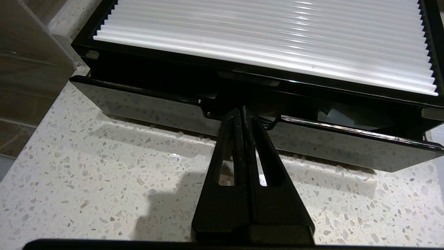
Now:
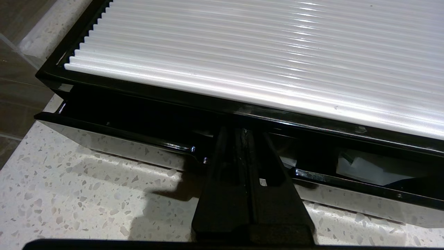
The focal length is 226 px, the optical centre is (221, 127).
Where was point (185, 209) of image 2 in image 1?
[191, 164]
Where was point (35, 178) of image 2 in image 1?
[62, 141]
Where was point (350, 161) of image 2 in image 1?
[326, 113]
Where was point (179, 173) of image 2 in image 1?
[186, 135]
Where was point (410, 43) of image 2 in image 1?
[376, 18]
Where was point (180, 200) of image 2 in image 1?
[186, 157]
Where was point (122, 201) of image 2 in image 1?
[137, 158]
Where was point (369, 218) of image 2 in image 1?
[347, 170]
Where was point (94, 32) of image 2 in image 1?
[115, 11]
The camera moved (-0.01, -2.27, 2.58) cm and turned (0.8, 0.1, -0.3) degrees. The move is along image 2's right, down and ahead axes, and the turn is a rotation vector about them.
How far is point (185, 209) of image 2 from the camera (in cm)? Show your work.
In image 1: (191, 164)
Lens distortion: small
Without the rotation = (191, 164) rotated by (-0.8, -0.1, 0.3) degrees = (190, 167)
Disparity in y = 167 - 209 = -42 px
Pixels from centre = 167 - 127 = 40 px
Depth = (focal length * move down - pixels from centre * move ahead) / disparity = (226 * (-2.27) - 40 * 2.58) / (-42) = (-513.02 - 103.2) / (-42) = -616.22 / (-42) = 14.7 cm
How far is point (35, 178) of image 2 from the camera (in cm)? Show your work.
In image 1: (62, 141)
Lens distortion: small
Without the rotation = (62, 141) rotated by (-0.8, -0.1, 0.3) degrees = (61, 143)
Disparity in y = 143 - 178 = -35 px
Pixels from centre = 143 - 127 = 16 px
Depth = (focal length * move down - pixels from centre * move ahead) / disparity = (226 * (-2.27) - 16 * 2.58) / (-35) = (-513.02 - 41.28) / (-35) = -554.3 / (-35) = 15.8 cm
